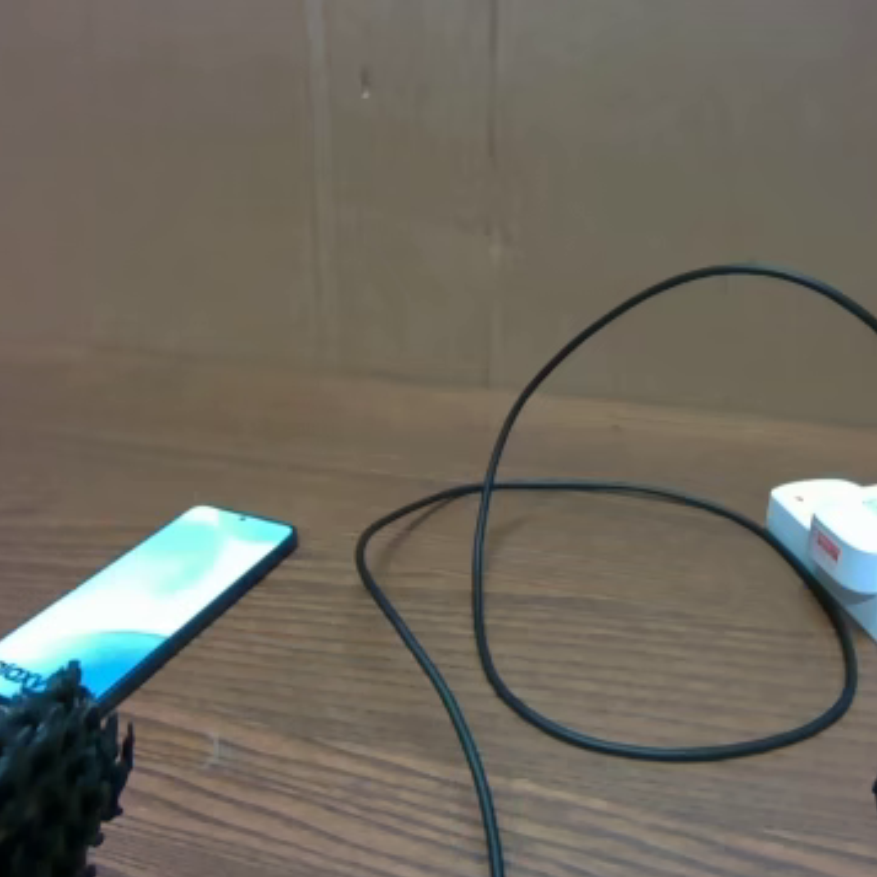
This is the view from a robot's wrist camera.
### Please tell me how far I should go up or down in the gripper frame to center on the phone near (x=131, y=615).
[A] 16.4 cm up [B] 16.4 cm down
[B]

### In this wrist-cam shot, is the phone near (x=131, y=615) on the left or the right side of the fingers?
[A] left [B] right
[A]

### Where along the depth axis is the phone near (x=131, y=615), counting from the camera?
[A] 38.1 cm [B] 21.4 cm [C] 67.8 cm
[A]

